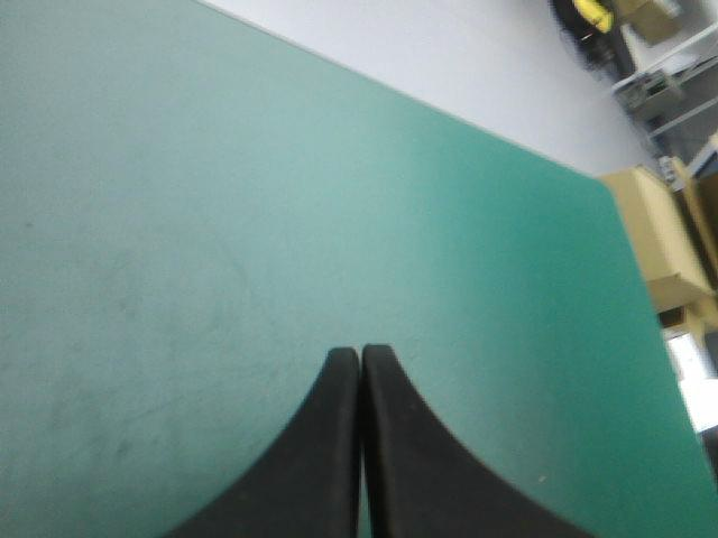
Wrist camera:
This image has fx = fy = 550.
What's the camera depth reading for the point at (625, 478)?
About 677 millimeters.
Find the real distance, not the image one, between the point at (171, 93) and the point at (24, 161).
About 133 millimeters.
How far into the scene is the point at (24, 161), counting from the camera?
About 346 millimeters.
Tell me the distance from the camera to the point at (42, 131).
About 361 millimeters.
How far away from the viewer does the point at (444, 452) sit?
About 77 millimeters.
